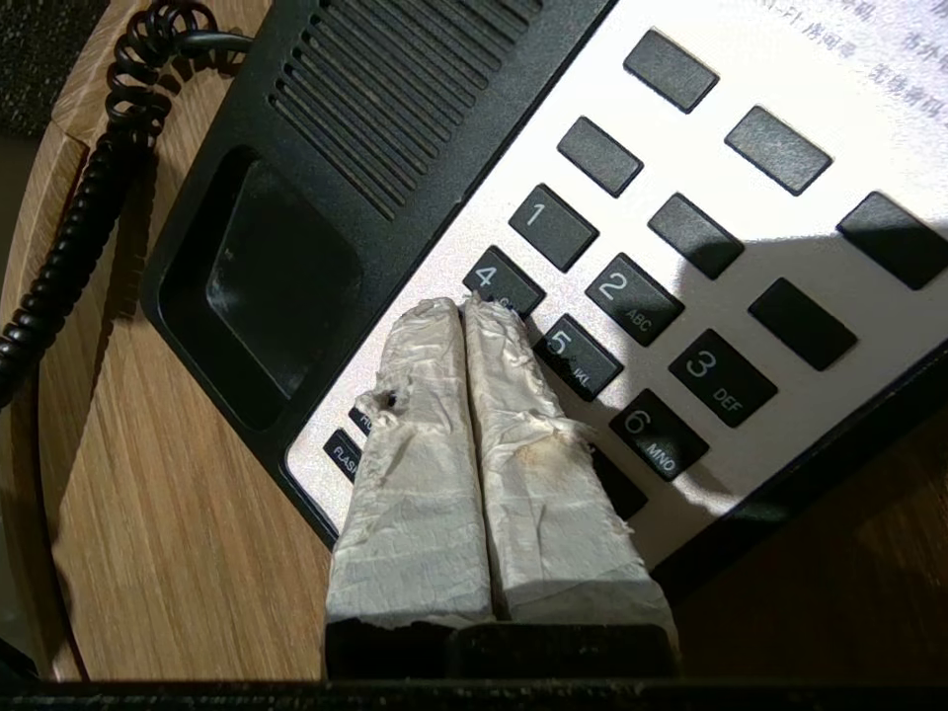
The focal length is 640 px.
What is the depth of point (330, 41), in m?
0.139
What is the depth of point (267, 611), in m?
0.206
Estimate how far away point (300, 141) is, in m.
0.146
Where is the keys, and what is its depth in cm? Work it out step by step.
Pixel: (634, 292)
Opposite edges: (603, 271), (665, 328)
Size in the image = sqrt((665 - 603)^2 + (328 - 271)^2) = 84 px
True size ≈ 1.5 cm
Distance = focal length * true size / size in the image = 640 * 1.5 / 84 = 11.4 cm
